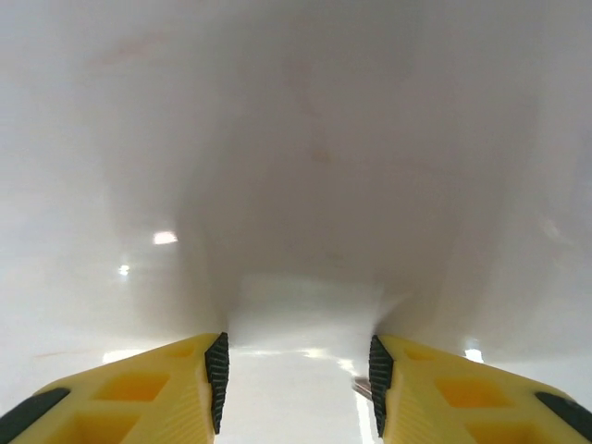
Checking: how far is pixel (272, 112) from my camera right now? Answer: 0.068 metres
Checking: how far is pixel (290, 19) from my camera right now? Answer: 0.061 metres
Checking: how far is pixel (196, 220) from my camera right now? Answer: 0.081 metres
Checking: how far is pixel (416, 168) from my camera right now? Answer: 0.071 metres
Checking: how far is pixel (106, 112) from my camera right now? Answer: 0.071 metres
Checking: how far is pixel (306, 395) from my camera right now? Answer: 0.106 metres
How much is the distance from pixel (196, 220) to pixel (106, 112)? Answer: 0.028 metres
